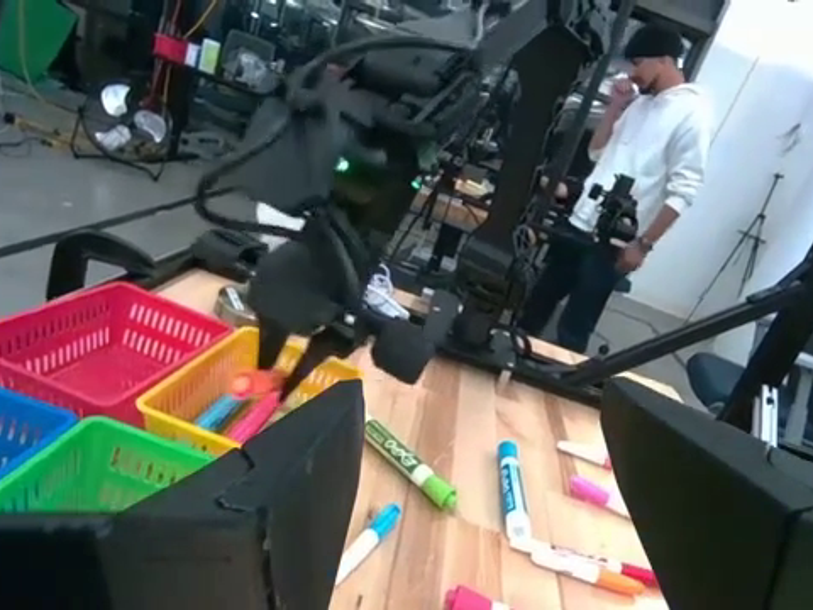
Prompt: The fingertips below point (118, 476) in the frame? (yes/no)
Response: No.

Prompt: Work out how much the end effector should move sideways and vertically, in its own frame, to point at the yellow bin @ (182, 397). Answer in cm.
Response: It's 19.3 centimetres left and 13.4 centimetres down.

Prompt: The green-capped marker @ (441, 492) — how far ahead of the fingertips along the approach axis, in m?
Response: Still 0.259 metres.

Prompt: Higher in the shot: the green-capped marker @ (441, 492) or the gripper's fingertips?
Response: In the shot, the gripper's fingertips appear higher than the green-capped marker @ (441, 492).

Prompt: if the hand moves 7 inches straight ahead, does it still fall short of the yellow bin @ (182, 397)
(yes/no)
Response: yes

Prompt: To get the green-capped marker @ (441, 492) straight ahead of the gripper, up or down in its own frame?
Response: It's down.

